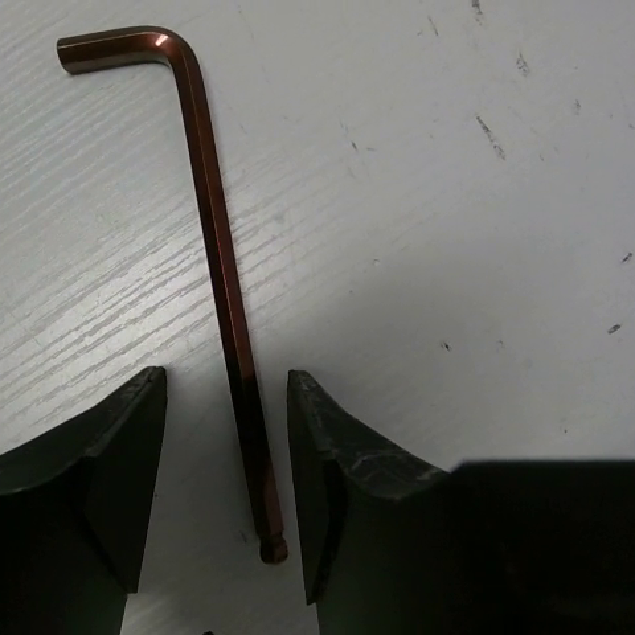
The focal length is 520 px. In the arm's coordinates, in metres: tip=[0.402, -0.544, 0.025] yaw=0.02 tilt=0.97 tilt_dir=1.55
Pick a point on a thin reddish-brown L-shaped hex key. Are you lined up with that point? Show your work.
Thin reddish-brown L-shaped hex key: at (139, 45)
Where the gripper would land if lowered straight down: (224, 380)
Offset right in the picture ~ -0.025 m
Offset up in the picture ~ 0.098 m
Picture right, in the arm's axes = (cos(yaw), sin(yaw)) = (cos(0.02), sin(0.02)) = (1.000, 0.020)
Picture up, in the arm's axes = (-sin(yaw), cos(yaw)) = (-0.020, 1.000)
Move = offset right * picture right + offset up * picture up = -0.025 * (1.000, 0.020) + 0.098 * (-0.020, 1.000) = (-0.027, 0.098) m
Goal = tip + move = (0.402, -0.544) + (-0.027, 0.098) = (0.375, -0.446) m
Distance to move = sqrt((-0.027)**2 + 0.098**2) = 0.102 m
Lined up (within 0.02 m)? 0.102 >= 0.02, so no
